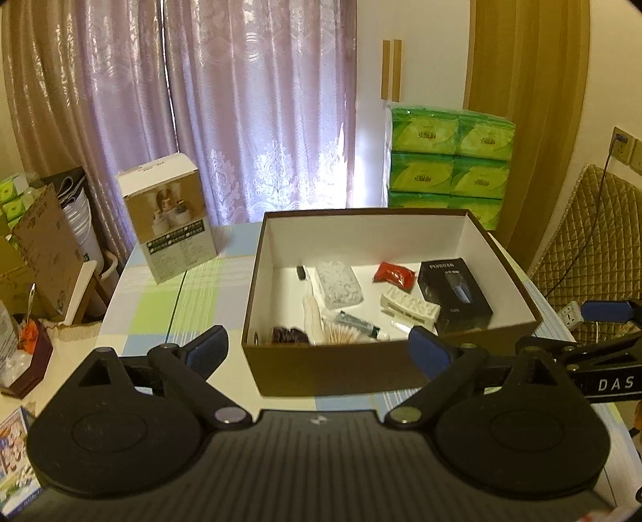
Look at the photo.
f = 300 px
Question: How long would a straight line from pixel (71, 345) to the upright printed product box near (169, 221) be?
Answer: 25.4 inches

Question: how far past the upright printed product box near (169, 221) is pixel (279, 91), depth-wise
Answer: 28.6 inches

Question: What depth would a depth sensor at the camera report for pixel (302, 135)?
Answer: 51.8 inches

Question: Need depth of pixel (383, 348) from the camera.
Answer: 10.7 inches

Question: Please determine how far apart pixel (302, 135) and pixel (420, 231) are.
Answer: 40.0 inches

